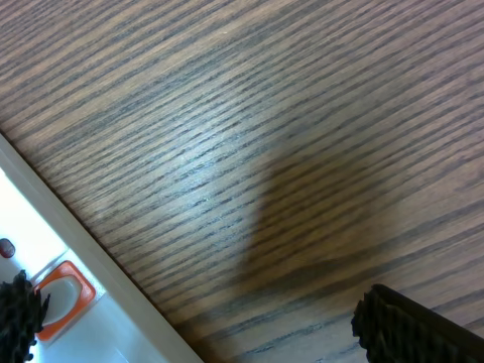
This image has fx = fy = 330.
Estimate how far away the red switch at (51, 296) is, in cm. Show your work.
Actual size ≈ 1.6 cm
Edges: (39, 283), (73, 319)
Size in the image = √((73 − 39)² + (319 − 283)²) = 50 px
Distance = focal length × actual size ÷ size in the image = 330 × 1.6 ÷ 50 = 10.6 cm
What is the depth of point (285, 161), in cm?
11.7
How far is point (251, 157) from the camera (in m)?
0.118
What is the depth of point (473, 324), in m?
0.109
